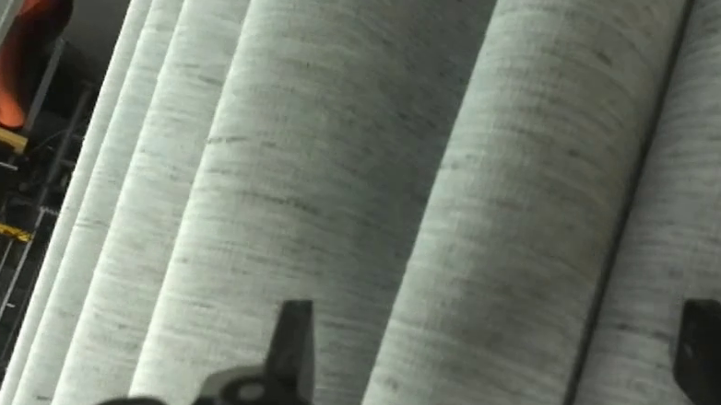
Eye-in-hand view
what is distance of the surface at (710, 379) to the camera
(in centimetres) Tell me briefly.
About 14 centimeters from the camera.
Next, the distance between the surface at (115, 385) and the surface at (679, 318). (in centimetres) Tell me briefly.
20 centimeters or so.
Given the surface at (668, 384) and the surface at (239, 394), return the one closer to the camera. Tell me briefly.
The surface at (239, 394).
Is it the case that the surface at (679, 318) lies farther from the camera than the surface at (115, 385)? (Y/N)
N
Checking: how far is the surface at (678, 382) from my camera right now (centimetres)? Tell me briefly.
I'd estimate 16 centimeters.
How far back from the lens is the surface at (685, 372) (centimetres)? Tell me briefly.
Somewhere near 15 centimeters.
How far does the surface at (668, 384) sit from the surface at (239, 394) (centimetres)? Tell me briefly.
I'd say 11 centimeters.
